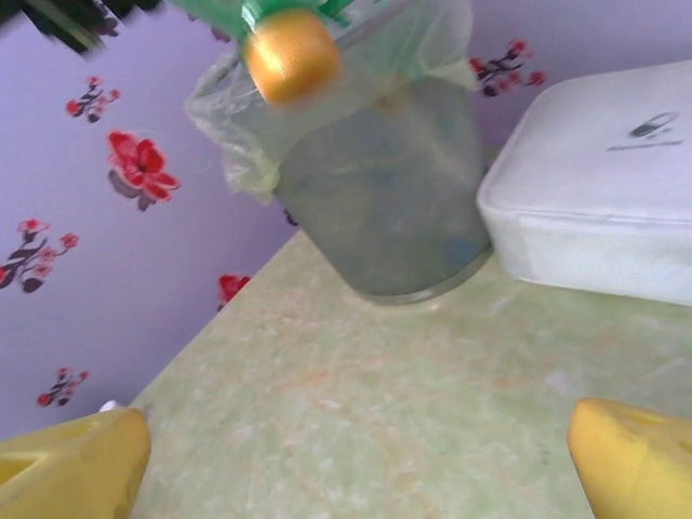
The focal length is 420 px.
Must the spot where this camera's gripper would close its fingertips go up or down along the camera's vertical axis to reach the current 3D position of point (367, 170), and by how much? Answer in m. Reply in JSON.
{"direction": "up", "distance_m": 0.113}

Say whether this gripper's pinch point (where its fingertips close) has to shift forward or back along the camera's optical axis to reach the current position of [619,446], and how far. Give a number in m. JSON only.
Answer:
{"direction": "back", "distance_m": 0.017}

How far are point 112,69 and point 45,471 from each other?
63.8cm

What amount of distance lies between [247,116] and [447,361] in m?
0.28

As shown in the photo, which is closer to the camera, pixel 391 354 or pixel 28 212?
pixel 391 354

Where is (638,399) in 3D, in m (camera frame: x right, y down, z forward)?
(0.214, 0.103, 0.308)

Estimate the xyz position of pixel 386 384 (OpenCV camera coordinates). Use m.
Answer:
(0.037, 0.124, 0.421)

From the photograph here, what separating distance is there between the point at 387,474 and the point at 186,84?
588 millimetres

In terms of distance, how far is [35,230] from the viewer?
1.801ft

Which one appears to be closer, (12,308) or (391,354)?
(391,354)

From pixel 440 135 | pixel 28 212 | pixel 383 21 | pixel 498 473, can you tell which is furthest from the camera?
pixel 28 212

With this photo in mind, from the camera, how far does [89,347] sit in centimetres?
62.0

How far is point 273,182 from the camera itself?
1.218ft

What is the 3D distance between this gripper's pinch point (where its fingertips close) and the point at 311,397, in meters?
0.38

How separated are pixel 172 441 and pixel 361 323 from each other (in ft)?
0.89

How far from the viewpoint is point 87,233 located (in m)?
0.59

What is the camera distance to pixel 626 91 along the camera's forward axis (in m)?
0.41

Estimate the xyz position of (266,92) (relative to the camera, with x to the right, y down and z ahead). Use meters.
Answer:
(-0.027, -0.055, 0.138)

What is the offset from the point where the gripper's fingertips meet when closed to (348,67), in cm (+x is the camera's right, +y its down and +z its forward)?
(-0.2, -16.9, 19.6)

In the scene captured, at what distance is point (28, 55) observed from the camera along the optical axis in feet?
1.67

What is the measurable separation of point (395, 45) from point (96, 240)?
1.674ft

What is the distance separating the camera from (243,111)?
309 millimetres

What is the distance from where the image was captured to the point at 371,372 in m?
0.44

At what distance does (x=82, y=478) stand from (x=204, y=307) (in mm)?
679

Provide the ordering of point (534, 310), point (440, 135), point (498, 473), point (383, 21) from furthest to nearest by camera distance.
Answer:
point (534, 310) > point (440, 135) > point (498, 473) > point (383, 21)

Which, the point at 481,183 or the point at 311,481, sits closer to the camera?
the point at 311,481

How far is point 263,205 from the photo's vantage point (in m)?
0.75
